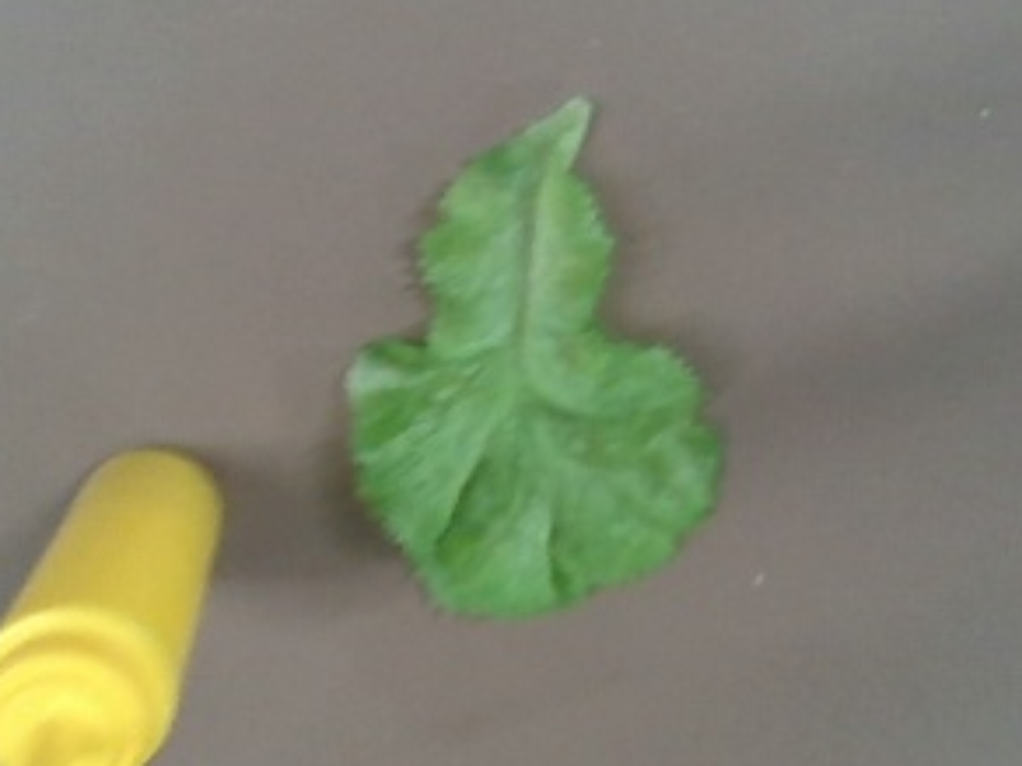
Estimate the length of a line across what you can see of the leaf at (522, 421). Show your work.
Real size ~ 14.4 cm
Endpoints: (439, 206), (590, 594)
Size in pixels = sqrt((590 - 439)**2 + (594 - 206)**2) = 416 px
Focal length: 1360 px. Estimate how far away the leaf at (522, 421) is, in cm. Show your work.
Distance = focal length * real size / size in pixels = 1360 * 14.4 / 416 = 47.1 cm
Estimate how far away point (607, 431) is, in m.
0.45
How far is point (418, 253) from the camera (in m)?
0.43
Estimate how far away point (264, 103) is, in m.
0.42
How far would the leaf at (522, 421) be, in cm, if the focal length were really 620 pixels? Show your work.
Distance = focal length * real size / size in pixels = 620 * 14.4 / 416 = 21.5 cm
